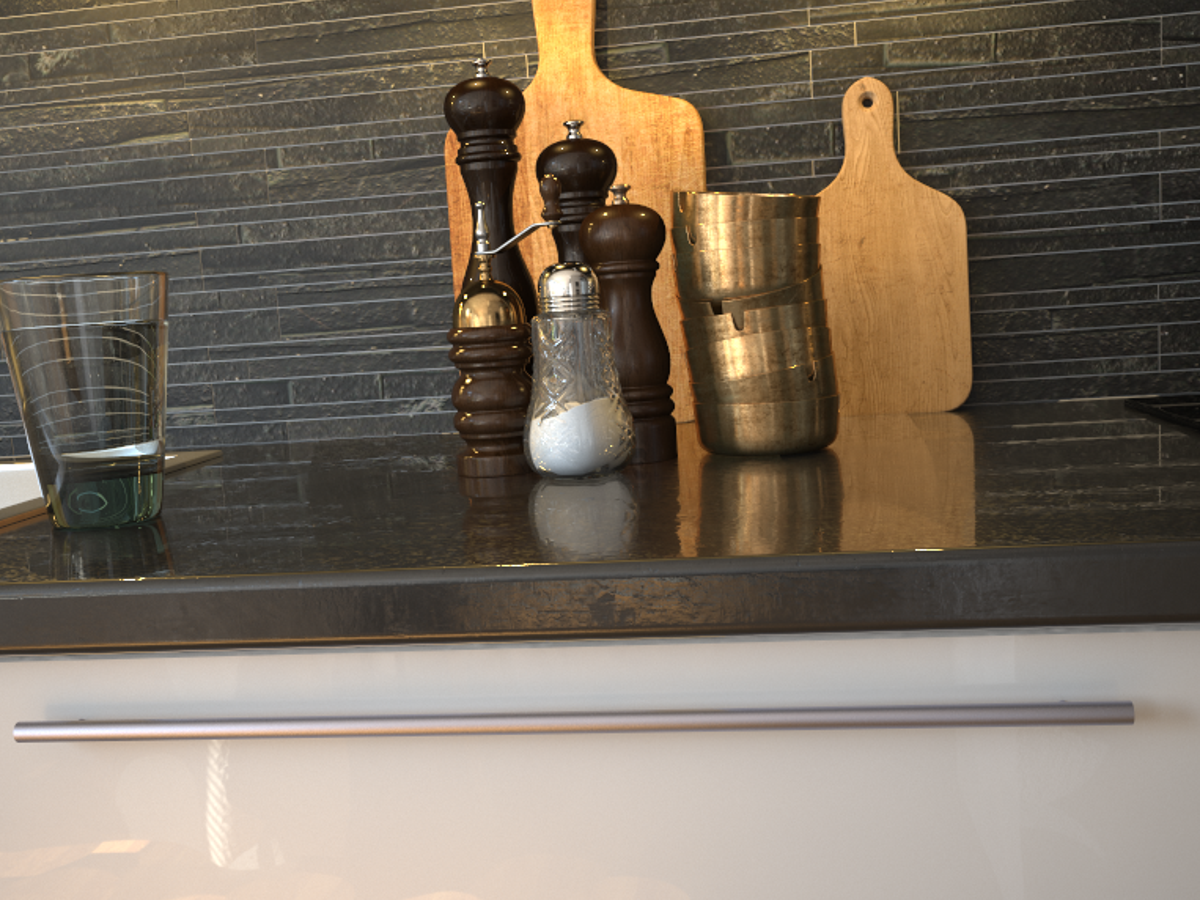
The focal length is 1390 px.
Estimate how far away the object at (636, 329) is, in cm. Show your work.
Edges: (621, 183), (637, 463)
Real size ≈ 18.9 cm
Size in pixels = √((637 - 621)² + (463 - 183)²) = 280 px
Distance from the camera = focal length · real size / size in pixels = 1390 · 18.9 / 280 = 93.8 cm
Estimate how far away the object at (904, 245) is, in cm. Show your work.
Edges: (881, 80), (895, 414)
Real size ≈ 27.1 cm
Size in pixels = √((895 - 881)² + (414 - 80)²) = 334 px
Distance from the camera = focal length · real size / size in pixels = 1390 · 27.1 / 334 = 112.8 cm
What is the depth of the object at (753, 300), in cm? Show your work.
Edges: (683, 318), (823, 283)
Real size ≈ 9.7 cm
Size in pixels = √((823 - 683)² + (318 - 283)²) = 144 px
Distance from the camera = focal length · real size / size in pixels = 1390 · 9.7 / 144 = 93.6 cm
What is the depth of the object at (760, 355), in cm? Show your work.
Edges: (688, 362), (830, 352)
Real size ≈ 9.7 cm
Size in pixels = √((830 - 688)² + (362 - 352)²) = 142 px
Distance from the camera = focal length · real size / size in pixels = 1390 · 9.7 / 142 = 95.0 cm
